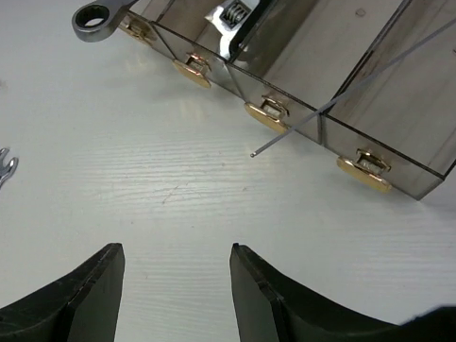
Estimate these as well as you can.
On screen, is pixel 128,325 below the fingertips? Yes.
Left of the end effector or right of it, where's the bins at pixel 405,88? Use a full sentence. Compared with the jaws, the bins at pixel 405,88 is off to the right.
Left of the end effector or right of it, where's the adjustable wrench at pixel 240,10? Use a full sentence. Compared with the jaws, the adjustable wrench at pixel 240,10 is off to the right.
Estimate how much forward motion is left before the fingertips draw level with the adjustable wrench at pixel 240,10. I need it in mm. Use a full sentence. The along-axis distance from the fingertips to the adjustable wrench at pixel 240,10 works out to 250 millimetres.
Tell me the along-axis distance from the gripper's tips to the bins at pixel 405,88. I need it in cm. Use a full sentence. Only counting the approach direction, the bins at pixel 405,88 is forward of the fingertip plane by 16.6 centimetres.
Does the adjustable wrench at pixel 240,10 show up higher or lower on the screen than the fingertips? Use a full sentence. The adjustable wrench at pixel 240,10 is higher in the image.
